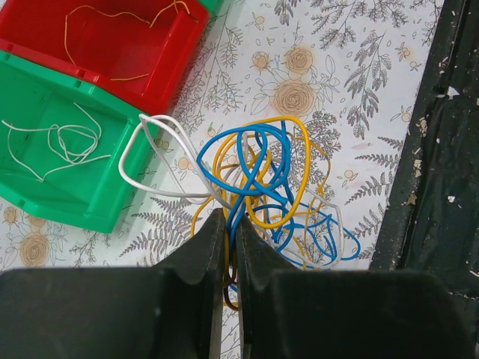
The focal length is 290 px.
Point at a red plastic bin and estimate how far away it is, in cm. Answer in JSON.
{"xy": [118, 46], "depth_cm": 34.3}
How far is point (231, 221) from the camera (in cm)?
12.9
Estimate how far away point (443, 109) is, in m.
0.265
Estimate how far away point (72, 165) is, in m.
0.328
